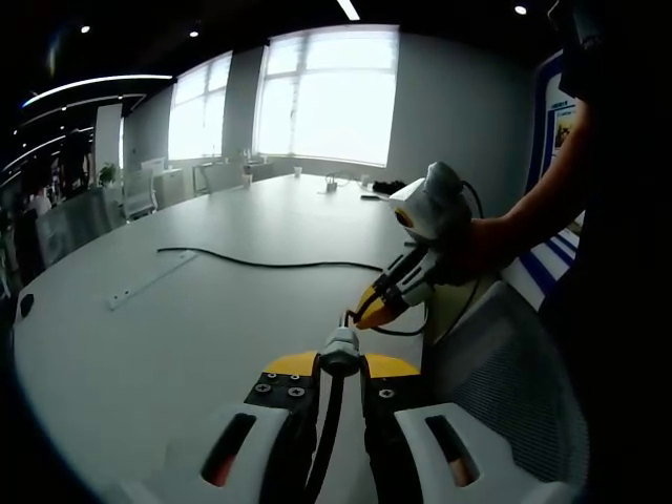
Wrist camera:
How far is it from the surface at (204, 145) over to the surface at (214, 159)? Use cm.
Approximately 43.5 centimetres
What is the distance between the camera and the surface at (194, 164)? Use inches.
Approximately 127.6 inches
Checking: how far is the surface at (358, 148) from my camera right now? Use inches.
Approximately 92.5 inches
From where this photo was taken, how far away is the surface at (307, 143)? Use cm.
Approximately 254.4 centimetres
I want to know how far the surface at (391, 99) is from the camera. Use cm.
Approximately 194.8 centimetres
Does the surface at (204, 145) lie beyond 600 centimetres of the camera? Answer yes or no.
No
